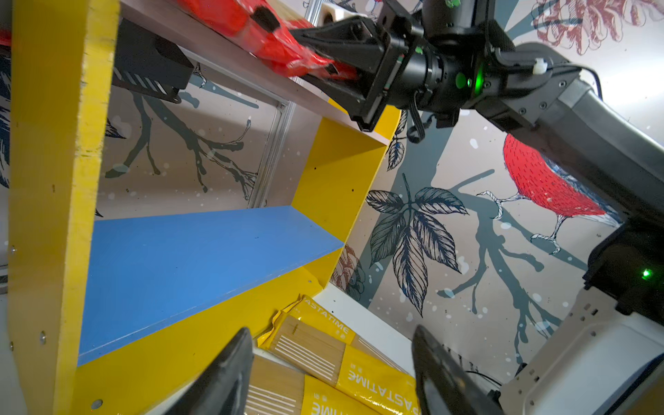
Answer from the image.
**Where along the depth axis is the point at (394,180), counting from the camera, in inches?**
approximately 26 inches

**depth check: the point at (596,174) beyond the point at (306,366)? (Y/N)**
N

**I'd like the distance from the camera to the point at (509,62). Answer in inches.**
approximately 9 inches

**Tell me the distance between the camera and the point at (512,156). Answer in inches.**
approximately 21 inches

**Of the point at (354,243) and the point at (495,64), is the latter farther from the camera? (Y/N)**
N

